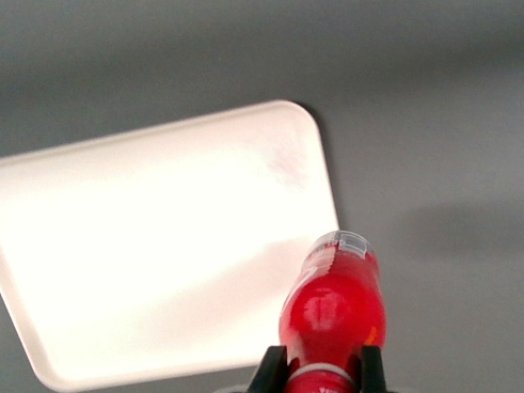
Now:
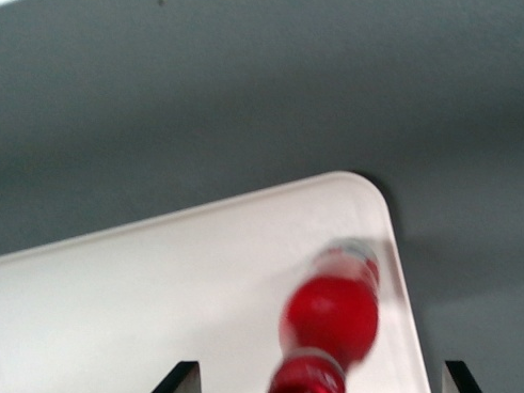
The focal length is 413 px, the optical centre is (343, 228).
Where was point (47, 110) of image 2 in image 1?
[49, 36]
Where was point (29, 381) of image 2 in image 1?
[36, 258]
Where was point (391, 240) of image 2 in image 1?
[321, 158]
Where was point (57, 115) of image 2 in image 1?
[57, 41]
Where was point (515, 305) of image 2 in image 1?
[415, 215]
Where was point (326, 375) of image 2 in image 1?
moved
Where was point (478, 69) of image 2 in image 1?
[393, 26]
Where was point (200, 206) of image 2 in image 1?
[173, 123]
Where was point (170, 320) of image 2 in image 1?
[148, 214]
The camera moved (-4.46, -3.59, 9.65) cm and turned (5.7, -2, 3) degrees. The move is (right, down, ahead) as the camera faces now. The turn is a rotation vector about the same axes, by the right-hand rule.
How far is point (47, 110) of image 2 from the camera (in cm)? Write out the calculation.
Match in image 1: (49, 36)
Lens distortion: small
With the camera's turn undone = (49, 36) rotated by (-5.7, 2, -3) degrees = (73, 102)
Parallax in x = 73 − 47 = 26 px
Pixels from centre = 73 − 343 = -270 px
Depth = (focal length × move right − pixels from centre × move ahead) / parallax = (413 × (-4.46) − (-270) × 9.65) / 26 = (-1841.98 − (-2605.5)) / 26 = 763.52 / 26 = 29.4 cm
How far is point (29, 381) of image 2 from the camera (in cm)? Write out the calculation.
Match in image 1: (36, 258)
Lens distortion: small
With the camera's turn undone = (36, 258) rotated by (-5.7, 2, -3) degrees = (57, 314)
Parallax in y = 314 − 381 = -67 px
Pixels from centre = 314 − 228 = 86 px
Depth = (focal length × move down − pixels from centre × move ahead) / parallax = (413 × (-3.59) − 86 × 9.65) / (-67) = (-1482.67 − 829.9) / (-67) = -2312.57 / (-67) = 34.5 cm
